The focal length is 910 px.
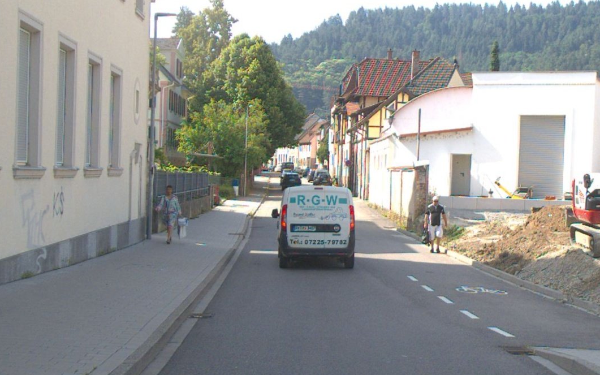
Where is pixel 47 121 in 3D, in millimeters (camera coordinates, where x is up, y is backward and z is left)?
(1071, -16108, 4338)

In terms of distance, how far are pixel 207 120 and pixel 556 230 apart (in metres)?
55.3

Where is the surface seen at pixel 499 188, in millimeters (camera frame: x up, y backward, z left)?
(-15, -45061, -9979)

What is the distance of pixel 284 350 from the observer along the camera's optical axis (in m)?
9.55

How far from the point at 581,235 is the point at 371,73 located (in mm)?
56749

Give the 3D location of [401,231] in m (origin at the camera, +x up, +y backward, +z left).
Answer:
(-1.74, -37.84, -4.22)

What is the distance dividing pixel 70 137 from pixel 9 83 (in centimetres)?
422

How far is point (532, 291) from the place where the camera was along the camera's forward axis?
1771 centimetres

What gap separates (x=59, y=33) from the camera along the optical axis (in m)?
16.6

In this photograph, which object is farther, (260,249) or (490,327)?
(260,249)

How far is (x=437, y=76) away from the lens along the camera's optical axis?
7172 centimetres

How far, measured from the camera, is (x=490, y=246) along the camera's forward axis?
91.2 ft

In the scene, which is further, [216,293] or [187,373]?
[216,293]

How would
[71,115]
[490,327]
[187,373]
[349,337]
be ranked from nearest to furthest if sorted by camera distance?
1. [187,373]
2. [349,337]
3. [490,327]
4. [71,115]

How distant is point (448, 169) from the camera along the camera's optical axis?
152 feet

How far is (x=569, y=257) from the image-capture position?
744 inches

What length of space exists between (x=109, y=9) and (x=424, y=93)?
40463mm

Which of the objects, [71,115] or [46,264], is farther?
[71,115]

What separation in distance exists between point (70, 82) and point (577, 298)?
1027 centimetres

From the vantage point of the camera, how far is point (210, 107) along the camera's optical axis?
77.3 meters

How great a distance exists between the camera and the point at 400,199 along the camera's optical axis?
41.5 m

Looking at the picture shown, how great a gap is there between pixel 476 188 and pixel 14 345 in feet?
127

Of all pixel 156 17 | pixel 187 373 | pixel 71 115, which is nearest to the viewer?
pixel 187 373
